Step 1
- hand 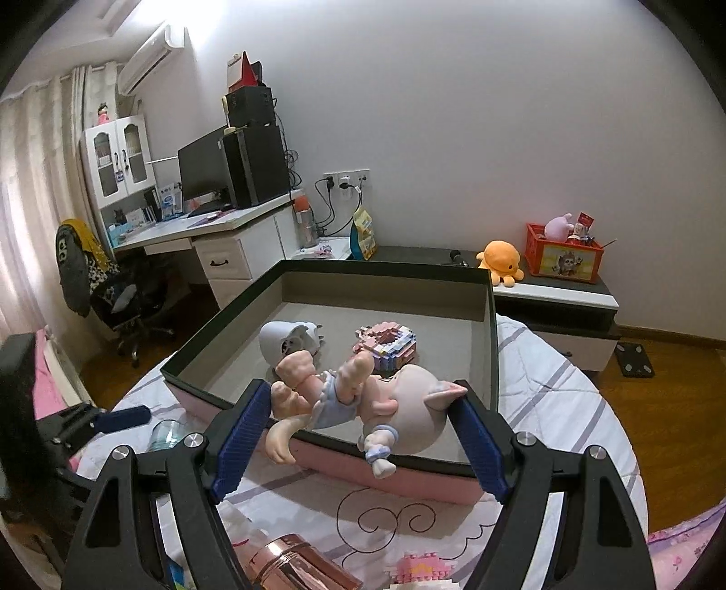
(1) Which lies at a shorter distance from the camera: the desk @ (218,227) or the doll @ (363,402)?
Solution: the doll
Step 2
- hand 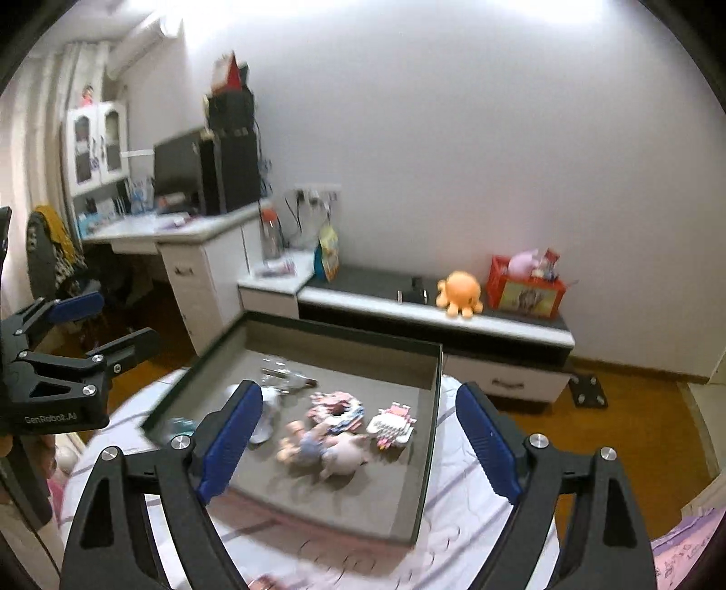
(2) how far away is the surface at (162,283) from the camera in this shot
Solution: 199.2 centimetres
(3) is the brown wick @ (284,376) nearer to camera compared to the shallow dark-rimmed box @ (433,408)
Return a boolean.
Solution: false
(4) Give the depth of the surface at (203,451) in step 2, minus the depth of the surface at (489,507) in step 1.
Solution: -6.7 centimetres
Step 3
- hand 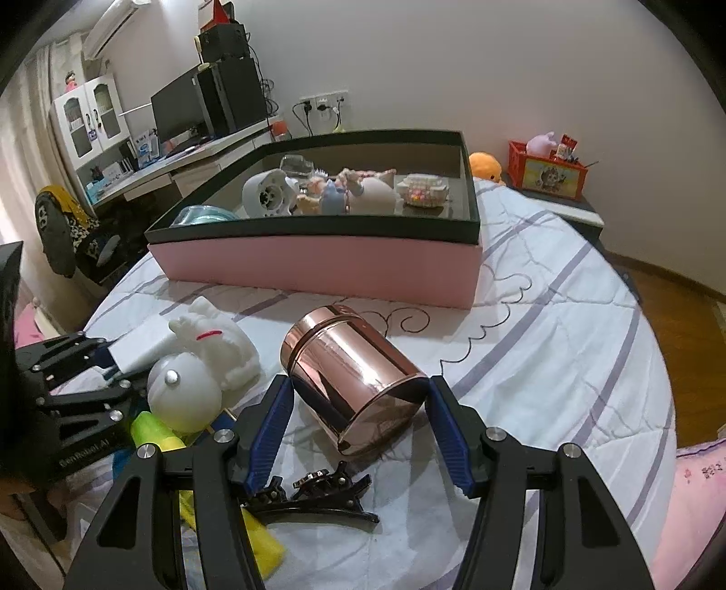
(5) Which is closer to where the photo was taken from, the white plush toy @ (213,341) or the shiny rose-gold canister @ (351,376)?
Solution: the shiny rose-gold canister
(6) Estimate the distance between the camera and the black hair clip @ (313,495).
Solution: 9.4 centimetres
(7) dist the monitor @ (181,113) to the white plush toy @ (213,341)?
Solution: 168.8 centimetres
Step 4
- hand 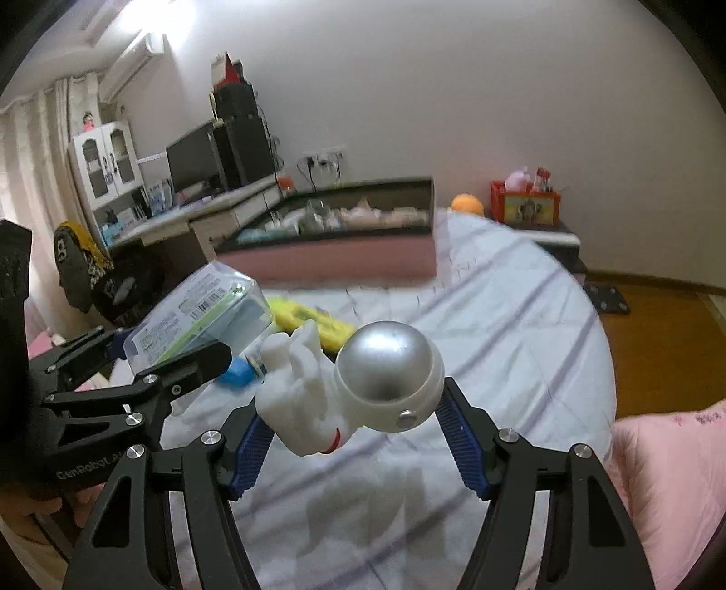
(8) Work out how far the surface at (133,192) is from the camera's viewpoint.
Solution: 169.7 centimetres
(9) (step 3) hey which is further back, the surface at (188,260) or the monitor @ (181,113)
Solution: the monitor @ (181,113)
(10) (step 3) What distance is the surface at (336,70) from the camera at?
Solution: 90.2 centimetres
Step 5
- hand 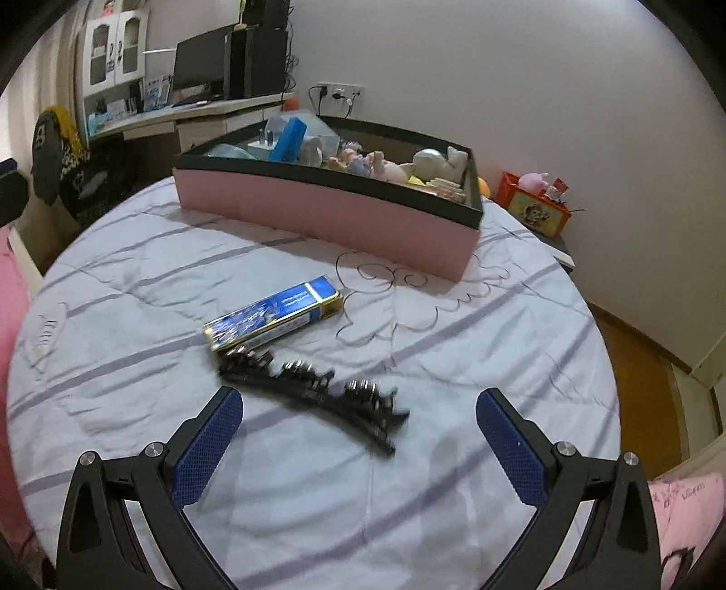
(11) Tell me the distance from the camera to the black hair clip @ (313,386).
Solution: 12.2 centimetres
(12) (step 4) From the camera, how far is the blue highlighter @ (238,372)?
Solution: 19.4 centimetres
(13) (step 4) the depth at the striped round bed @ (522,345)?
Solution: 17.7 centimetres
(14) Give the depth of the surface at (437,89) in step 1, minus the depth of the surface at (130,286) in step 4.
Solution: -56.9 centimetres
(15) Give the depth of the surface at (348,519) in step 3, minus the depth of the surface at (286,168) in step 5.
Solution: -8.8 centimetres
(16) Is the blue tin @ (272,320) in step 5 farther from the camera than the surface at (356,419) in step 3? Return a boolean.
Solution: true
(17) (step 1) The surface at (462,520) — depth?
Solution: 13.3 centimetres
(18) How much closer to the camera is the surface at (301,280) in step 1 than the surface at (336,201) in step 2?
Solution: 86.4 centimetres
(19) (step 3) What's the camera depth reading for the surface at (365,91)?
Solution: 95.7 centimetres
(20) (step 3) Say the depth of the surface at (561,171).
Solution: 76.8 centimetres
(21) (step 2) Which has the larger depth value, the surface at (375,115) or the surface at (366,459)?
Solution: the surface at (375,115)
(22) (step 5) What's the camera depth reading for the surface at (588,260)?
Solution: 114.5 centimetres
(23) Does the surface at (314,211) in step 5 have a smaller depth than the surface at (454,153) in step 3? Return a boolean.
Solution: true
